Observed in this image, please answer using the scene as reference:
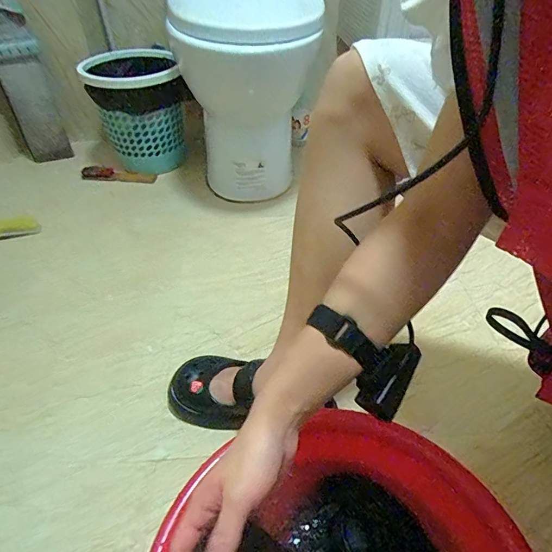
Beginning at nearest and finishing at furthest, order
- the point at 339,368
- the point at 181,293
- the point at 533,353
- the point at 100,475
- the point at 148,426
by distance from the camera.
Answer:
the point at 339,368
the point at 533,353
the point at 100,475
the point at 148,426
the point at 181,293

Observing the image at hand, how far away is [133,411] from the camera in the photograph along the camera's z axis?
62.2 centimetres

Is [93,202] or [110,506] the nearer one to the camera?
[110,506]

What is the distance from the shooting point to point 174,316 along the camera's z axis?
765 mm

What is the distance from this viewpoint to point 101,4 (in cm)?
106.9

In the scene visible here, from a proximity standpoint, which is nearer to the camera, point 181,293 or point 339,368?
point 339,368

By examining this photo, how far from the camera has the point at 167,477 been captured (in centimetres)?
55.1

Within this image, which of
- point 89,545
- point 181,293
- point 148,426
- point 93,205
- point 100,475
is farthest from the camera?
point 93,205

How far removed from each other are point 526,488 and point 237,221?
0.75m

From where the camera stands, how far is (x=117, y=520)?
1.679 feet

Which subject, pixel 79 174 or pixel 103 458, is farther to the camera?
pixel 79 174

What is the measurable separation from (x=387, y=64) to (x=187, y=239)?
2.067ft

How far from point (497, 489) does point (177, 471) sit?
1.447ft

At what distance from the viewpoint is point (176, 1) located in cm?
85.8

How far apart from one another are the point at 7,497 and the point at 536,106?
0.70 m

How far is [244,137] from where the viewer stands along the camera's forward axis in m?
0.93

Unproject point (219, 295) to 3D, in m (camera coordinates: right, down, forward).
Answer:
(-0.115, 0.040, 0.807)

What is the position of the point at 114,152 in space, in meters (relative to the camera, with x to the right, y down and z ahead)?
(-0.431, -0.330, 1.059)

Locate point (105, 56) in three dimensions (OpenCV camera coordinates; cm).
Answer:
(-43.8, -56.2, 101.9)

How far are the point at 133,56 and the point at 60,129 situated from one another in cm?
58.9

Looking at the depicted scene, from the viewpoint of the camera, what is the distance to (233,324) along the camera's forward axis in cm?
75.3

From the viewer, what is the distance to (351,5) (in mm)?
1249
